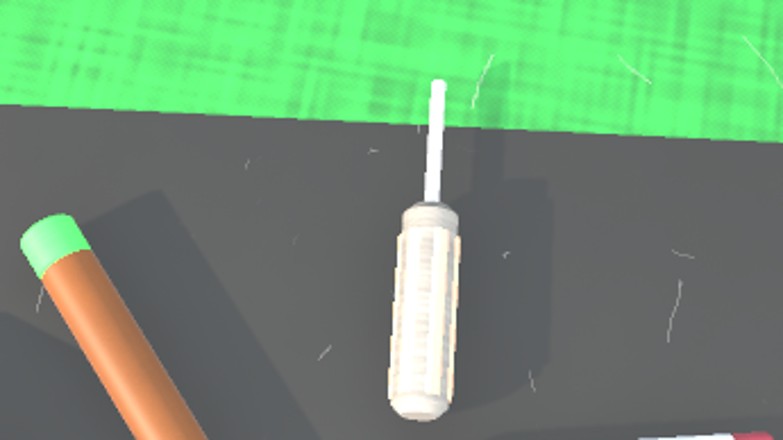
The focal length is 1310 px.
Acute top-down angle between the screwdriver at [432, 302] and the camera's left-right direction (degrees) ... 86
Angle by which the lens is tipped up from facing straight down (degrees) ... 22
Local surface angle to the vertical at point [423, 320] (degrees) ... 83
